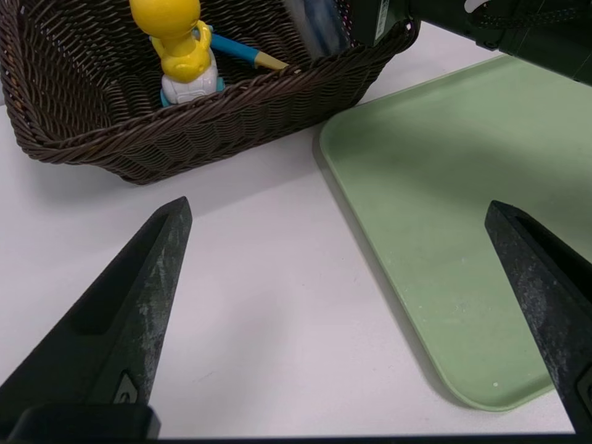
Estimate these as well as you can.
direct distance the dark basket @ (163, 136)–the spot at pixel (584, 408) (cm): 26.6
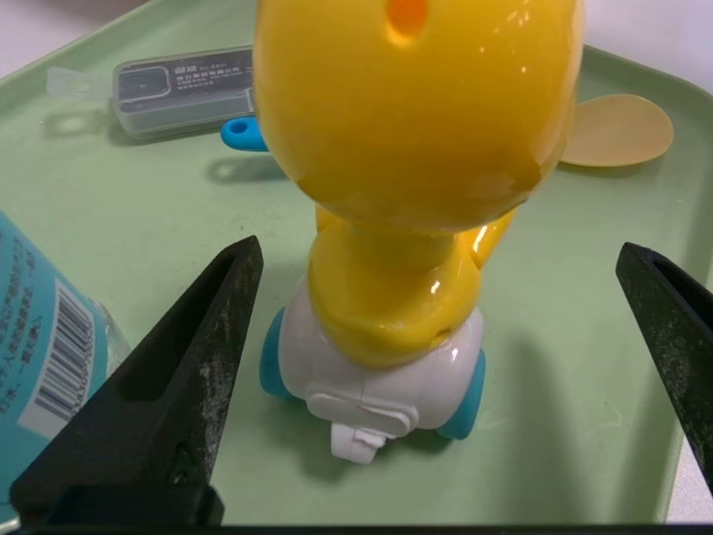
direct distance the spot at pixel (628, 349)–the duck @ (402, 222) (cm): 11.7
